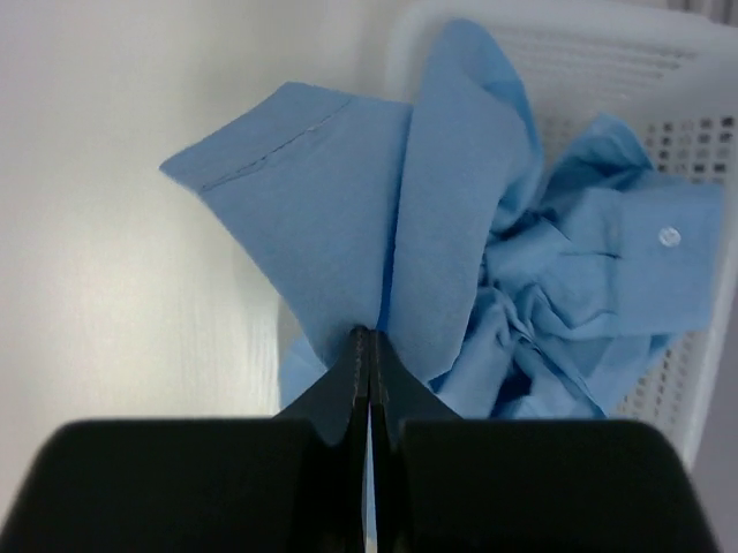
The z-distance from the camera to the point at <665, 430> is 354 mm.
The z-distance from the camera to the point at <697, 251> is 278 mm.
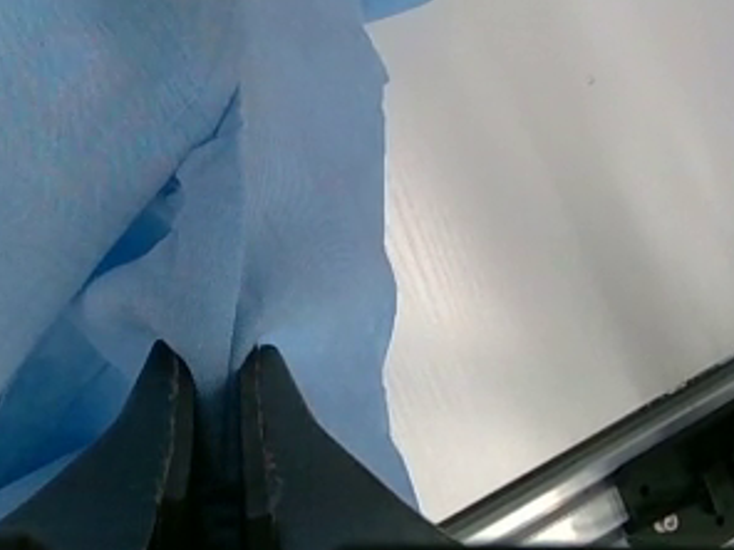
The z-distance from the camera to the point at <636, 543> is 576 mm.
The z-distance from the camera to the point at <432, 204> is 545 mm.
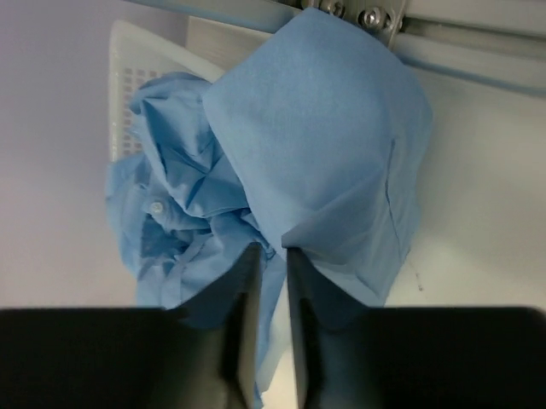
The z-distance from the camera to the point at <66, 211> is 486 mm.
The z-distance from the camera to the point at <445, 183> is 224 mm.
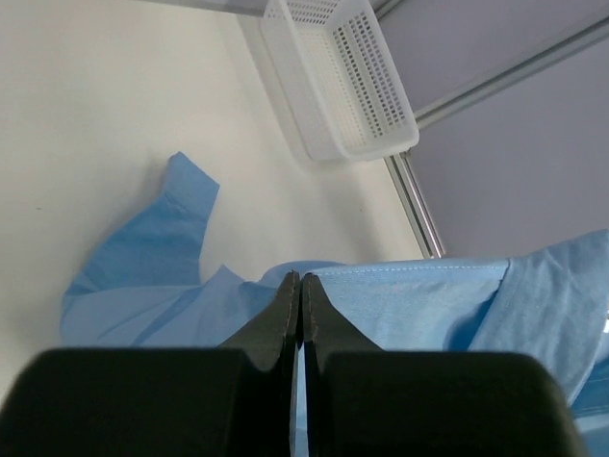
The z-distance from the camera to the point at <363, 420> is 30 mm.
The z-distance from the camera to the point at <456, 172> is 840 mm.
